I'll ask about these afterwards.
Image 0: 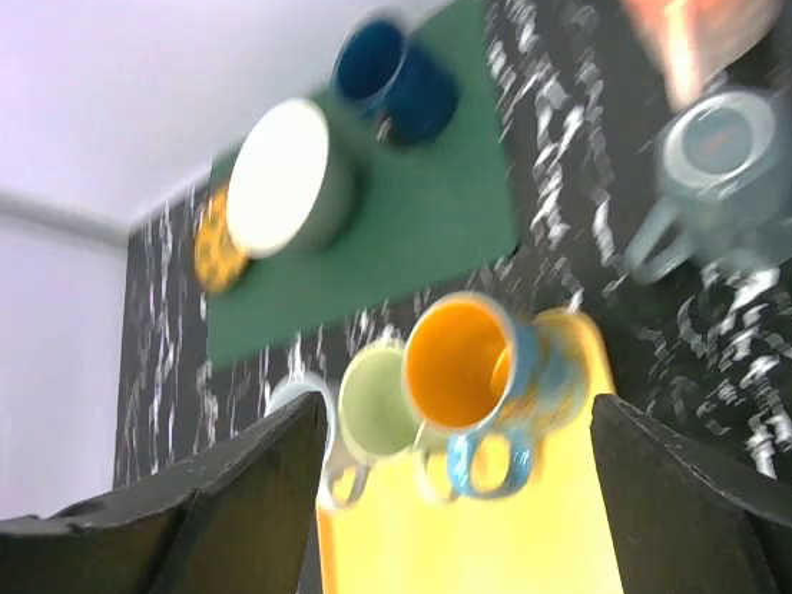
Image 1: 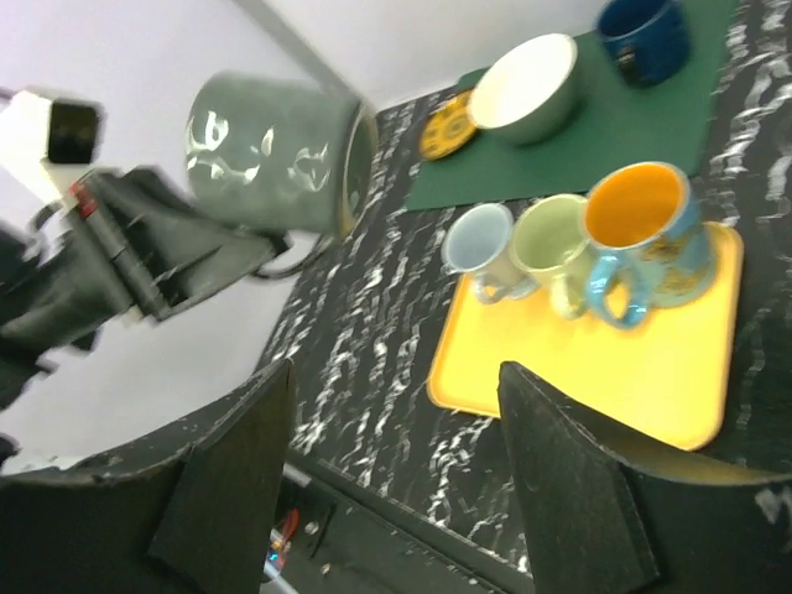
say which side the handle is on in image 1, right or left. right
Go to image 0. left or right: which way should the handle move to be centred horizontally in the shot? left
